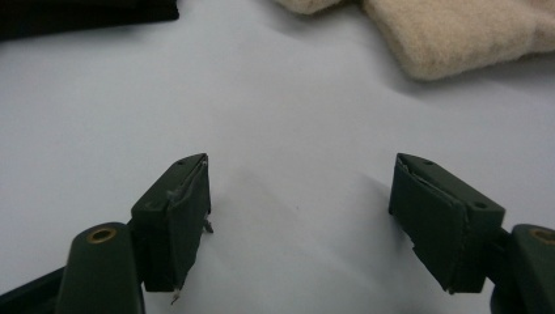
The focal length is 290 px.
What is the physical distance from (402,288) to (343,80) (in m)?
0.095

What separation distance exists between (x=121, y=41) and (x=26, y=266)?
4.63 inches

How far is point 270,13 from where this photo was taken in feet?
0.550

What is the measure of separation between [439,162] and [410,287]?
0.052m

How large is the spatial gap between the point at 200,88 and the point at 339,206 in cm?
8.6

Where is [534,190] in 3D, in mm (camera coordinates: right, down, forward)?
(103, 13, 113)

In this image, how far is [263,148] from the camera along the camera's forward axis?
0.123 m

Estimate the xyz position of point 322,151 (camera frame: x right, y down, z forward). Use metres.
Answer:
(0.020, -0.002, 0.123)

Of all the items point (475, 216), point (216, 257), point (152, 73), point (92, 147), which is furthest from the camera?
point (152, 73)

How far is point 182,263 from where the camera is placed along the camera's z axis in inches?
2.71

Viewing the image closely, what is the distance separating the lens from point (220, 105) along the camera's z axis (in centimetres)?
13.5

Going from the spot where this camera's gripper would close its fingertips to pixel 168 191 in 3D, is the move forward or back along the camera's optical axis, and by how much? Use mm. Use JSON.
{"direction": "back", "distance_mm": 44}

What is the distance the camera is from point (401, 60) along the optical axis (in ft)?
0.439

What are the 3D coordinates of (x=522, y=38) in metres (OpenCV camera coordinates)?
(0.104, -0.050, 0.119)

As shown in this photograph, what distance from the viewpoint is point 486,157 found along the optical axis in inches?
4.74

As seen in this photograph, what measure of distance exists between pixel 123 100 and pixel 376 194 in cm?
12.4

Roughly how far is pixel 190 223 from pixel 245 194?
0.041 meters

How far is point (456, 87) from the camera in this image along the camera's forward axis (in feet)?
0.456

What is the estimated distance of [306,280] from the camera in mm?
99

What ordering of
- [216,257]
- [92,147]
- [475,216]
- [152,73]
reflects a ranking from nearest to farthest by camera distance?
1. [475,216]
2. [216,257]
3. [92,147]
4. [152,73]

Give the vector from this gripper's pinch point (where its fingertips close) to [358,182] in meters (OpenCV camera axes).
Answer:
(0.024, 0.004, 0.004)

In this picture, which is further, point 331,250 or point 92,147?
point 92,147

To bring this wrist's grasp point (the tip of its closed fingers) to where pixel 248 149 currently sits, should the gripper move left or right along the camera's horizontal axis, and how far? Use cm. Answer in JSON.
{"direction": "left", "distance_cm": 2.1}

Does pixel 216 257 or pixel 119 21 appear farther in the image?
pixel 119 21

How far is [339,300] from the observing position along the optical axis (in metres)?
0.096

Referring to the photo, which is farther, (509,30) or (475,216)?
(509,30)

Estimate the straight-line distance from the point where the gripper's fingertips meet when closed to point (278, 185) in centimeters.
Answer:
1.0
